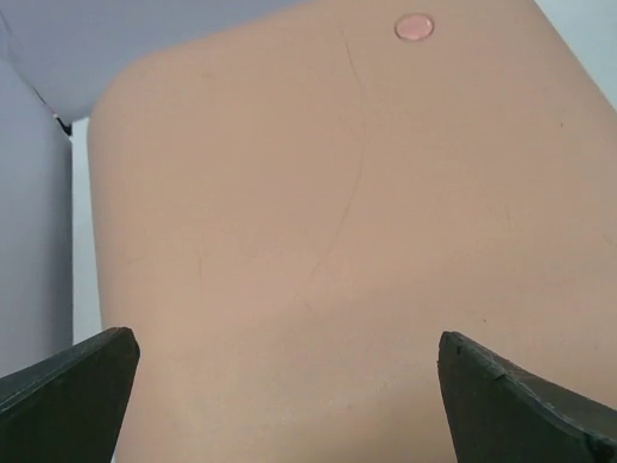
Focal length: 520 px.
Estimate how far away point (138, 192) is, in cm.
34.3
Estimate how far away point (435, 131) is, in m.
0.320
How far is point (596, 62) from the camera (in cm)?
60.4
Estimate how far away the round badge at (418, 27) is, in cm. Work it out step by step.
Physical span ~ 2.6 cm
Opposite edges: (395, 27), (433, 27)
Span in pixels = 433 - 395 = 38 px
Distance from the camera = focal length * physical span / span in pixels = 520 * 2.6 / 38 = 35.6 cm
